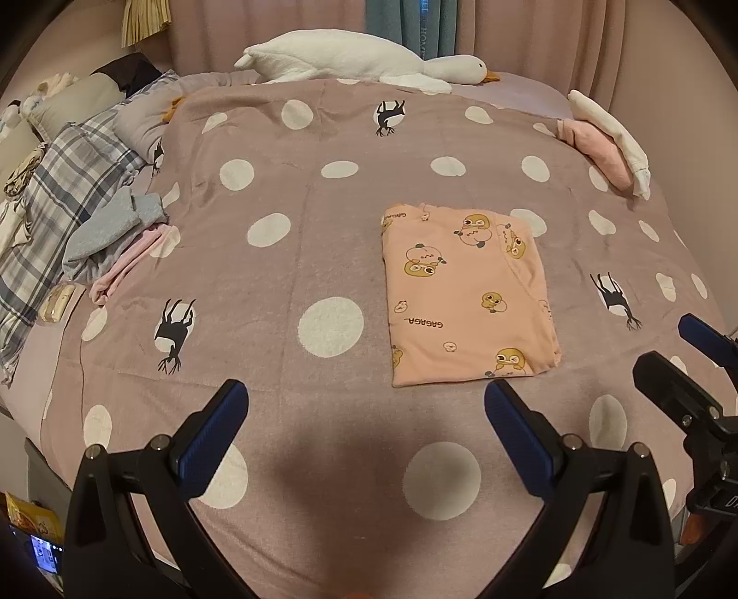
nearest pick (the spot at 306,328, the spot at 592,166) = the spot at 306,328
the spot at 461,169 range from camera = 47.0 cm
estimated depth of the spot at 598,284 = 31.0 cm
